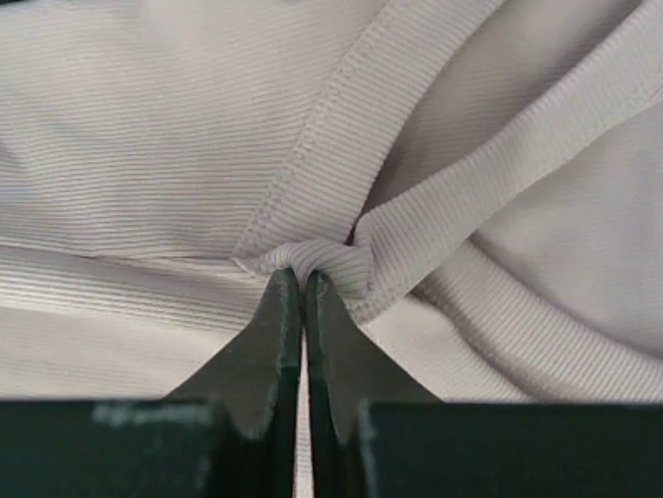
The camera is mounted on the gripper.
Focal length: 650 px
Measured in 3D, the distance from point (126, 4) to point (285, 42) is 1.9 inches.
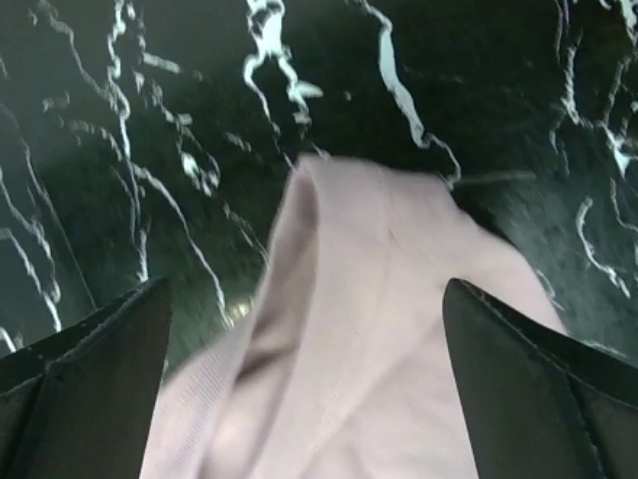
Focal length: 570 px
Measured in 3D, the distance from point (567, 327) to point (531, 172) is 2.5 inches.
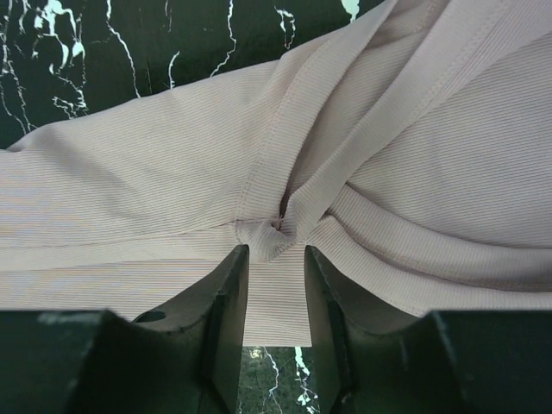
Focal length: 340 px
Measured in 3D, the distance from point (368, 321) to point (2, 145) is 11.2 inches.
